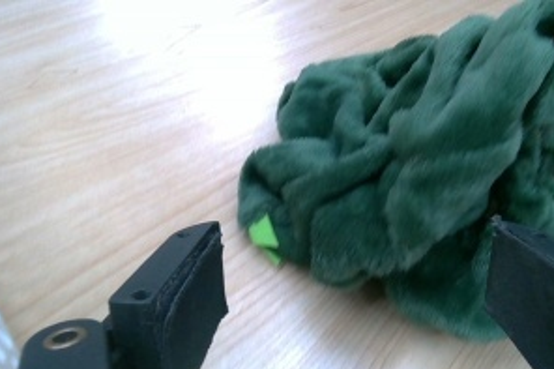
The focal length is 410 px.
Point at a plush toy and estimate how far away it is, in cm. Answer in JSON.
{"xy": [435, 128], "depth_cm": 13.7}
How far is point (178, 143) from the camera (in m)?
0.238
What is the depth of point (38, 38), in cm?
29.7
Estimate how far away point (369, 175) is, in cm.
16.4
